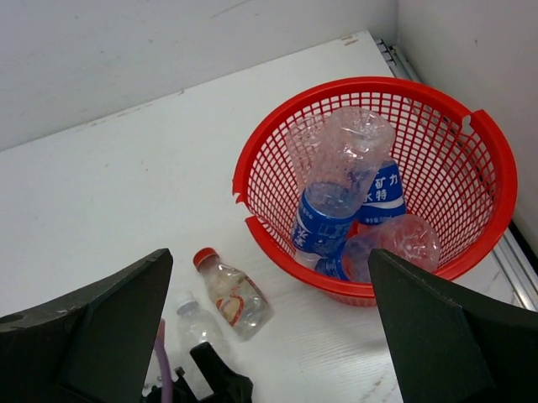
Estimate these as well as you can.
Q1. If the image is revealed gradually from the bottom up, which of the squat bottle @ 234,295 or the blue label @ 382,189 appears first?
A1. the squat bottle

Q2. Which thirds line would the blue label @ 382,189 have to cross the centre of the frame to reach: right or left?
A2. left

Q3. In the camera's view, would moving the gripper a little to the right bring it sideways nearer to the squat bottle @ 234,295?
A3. no

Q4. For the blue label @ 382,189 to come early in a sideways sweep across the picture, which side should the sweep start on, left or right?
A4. right

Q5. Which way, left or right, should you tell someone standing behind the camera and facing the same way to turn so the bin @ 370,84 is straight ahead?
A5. right

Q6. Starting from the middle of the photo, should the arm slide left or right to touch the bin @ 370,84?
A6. right

